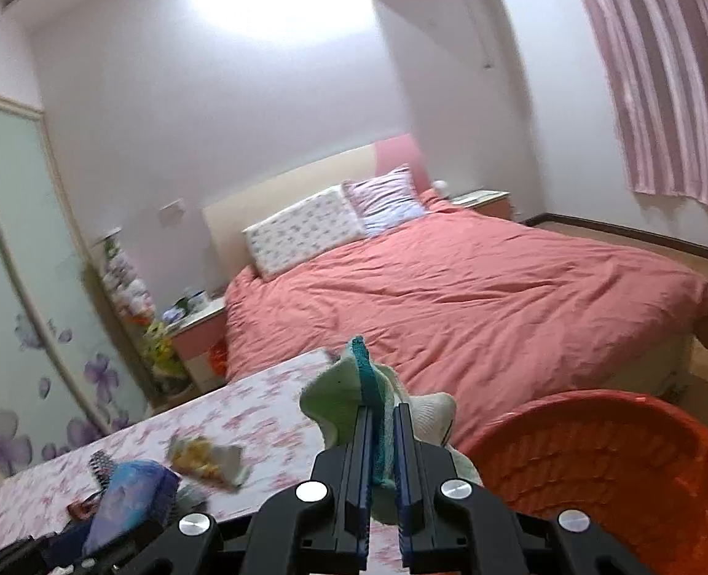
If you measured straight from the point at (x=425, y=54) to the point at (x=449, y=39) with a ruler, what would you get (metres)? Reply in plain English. A string stretched from the point at (x=425, y=54) to the point at (x=449, y=39) would measure 0.275 metres.
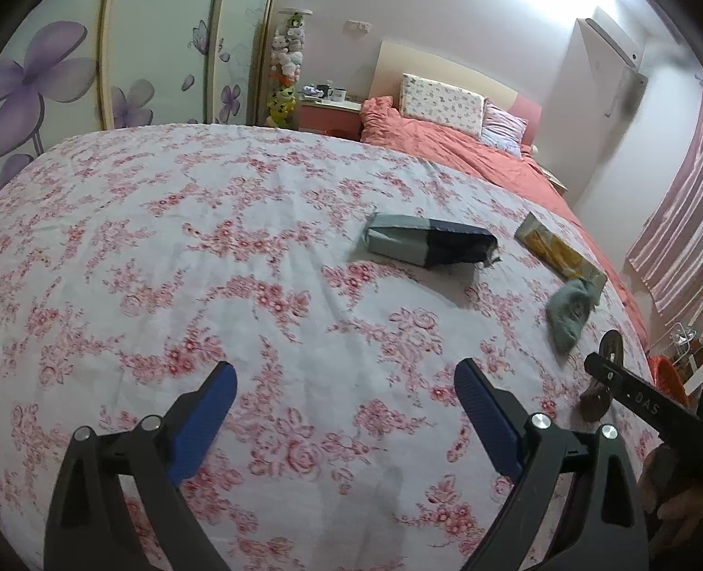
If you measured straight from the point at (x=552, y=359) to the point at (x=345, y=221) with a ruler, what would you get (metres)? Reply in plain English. A string stretched from the point at (x=552, y=359) to the point at (x=345, y=221) would measure 0.214 metres.
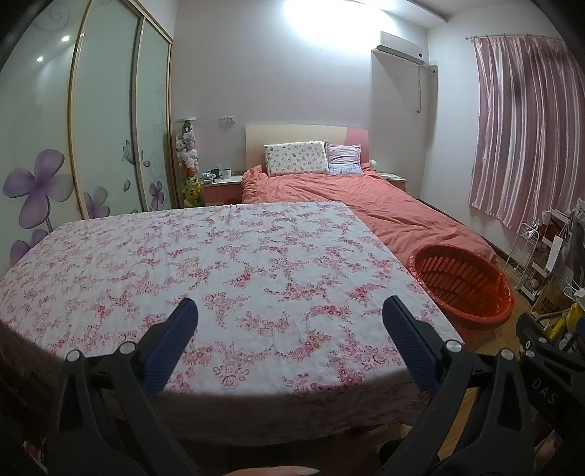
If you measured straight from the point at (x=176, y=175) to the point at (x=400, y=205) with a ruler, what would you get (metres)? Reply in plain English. A string stretched from the point at (x=176, y=175) to the point at (x=400, y=205) would measure 2.268 metres.
